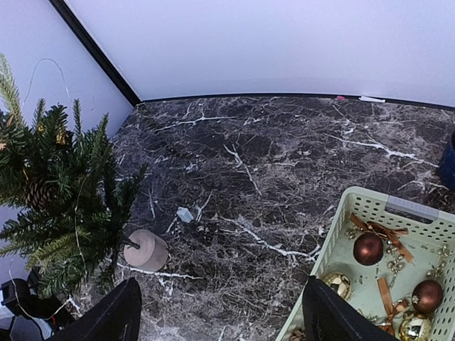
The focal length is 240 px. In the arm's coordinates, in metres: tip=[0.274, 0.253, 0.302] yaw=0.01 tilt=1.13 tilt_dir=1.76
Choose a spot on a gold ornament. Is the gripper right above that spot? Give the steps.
Gold ornament: pixel (338, 282)
Spot straight below the gripper: (291, 316)
Error right in the picture ≈ 0.073 m
Error up in the picture ≈ 0.034 m
Picture right, in the arm's axes = (cos(yaw), sin(yaw)) = (cos(0.01), sin(0.01)) = (1.000, 0.010)
Picture up, in the arm's axes = (-sin(yaw), cos(yaw)) = (-0.010, 1.000)
Move = error right × picture right + error up × picture up = 0.073 × (1.000, 0.010) + 0.034 × (-0.010, 1.000) = (0.073, 0.035) m
New position = tip + move = (0.274, 0.253) + (0.073, 0.035) = (0.347, 0.288) m
Length of the move = √(0.073² + 0.035²) = 0.081 m
Lined up (within 0.02 m)? 0.081 ≥ 0.02, so no
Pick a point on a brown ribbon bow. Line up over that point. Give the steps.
Brown ribbon bow: pixel (392, 309)
Spot straight below the gripper: (291, 316)
Error right in the picture ≈ 0.153 m
Error up in the picture ≈ -0.023 m (measured parallel to the ground, though from here the point appears above the landing spot)
Picture right, in the arm's axes = (cos(yaw), sin(yaw)) = (cos(0.01), sin(0.01)) = (1.000, 0.010)
Picture up, in the arm's axes = (-sin(yaw), cos(yaw)) = (-0.010, 1.000)
Move = error right × picture right + error up × picture up = 0.153 × (1.000, 0.010) + (-0.023) × (-0.010, 1.000) = (0.153, -0.021) m
New position = tip + move = (0.274, 0.253) + (0.153, -0.021) = (0.427, 0.232) m
Length of the move = √(0.153² + (-0.021)²) = 0.154 m
Already lined up (within 0.02 m)? 0.154 ≥ 0.02, so no
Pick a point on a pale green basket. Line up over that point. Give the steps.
Pale green basket: pixel (425, 238)
Spot straight below the gripper: (291, 316)
Error right in the picture ≈ 0.231 m
Error up in the picture ≈ 0.067 m
Picture right, in the arm's axes = (cos(yaw), sin(yaw)) = (cos(0.01), sin(0.01)) = (1.000, 0.010)
Picture up, in the arm's axes = (-sin(yaw), cos(yaw)) = (-0.010, 1.000)
Move = error right × picture right + error up × picture up = 0.231 × (1.000, 0.010) + 0.067 × (-0.010, 1.000) = (0.230, 0.069) m
New position = tip + move = (0.274, 0.253) + (0.230, 0.069) = (0.504, 0.322) m
Length of the move = √(0.230² + 0.069²) = 0.240 m
Already lined up (within 0.02 m)? 0.240 ≥ 0.02, so no
